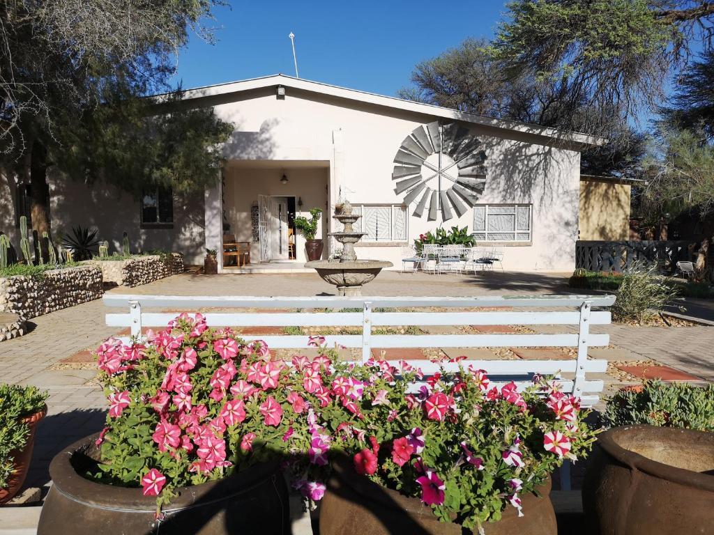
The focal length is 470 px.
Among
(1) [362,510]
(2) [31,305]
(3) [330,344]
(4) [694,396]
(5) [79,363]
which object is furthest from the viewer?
(2) [31,305]

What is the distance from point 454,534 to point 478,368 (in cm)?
166

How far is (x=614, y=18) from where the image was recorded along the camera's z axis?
11.6 meters

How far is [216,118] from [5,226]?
344 inches

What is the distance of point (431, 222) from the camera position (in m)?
15.8

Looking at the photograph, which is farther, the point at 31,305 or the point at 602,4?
the point at 602,4

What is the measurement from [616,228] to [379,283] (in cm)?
1118

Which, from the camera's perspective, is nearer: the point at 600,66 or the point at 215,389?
the point at 215,389

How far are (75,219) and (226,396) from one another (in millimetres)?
16585

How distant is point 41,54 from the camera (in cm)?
969

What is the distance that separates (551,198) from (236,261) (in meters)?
11.2

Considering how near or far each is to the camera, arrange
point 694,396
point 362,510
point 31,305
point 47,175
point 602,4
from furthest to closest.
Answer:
point 47,175
point 602,4
point 31,305
point 694,396
point 362,510

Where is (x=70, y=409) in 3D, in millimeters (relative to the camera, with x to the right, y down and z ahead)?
(-2346, 1166, 3869)

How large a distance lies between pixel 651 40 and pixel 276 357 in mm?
12060

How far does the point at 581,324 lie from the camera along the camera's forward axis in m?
3.04

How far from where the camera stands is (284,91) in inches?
594

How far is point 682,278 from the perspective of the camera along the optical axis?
1466 cm

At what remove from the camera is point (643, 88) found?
1238 centimetres

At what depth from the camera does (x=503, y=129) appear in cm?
1562

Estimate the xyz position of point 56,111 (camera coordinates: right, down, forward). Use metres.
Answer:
(-6.84, -3.54, 10.76)

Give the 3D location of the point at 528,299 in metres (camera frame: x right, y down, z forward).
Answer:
(1.13, 0.21, 3.14)

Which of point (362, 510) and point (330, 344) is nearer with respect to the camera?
point (362, 510)

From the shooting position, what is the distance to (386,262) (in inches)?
320
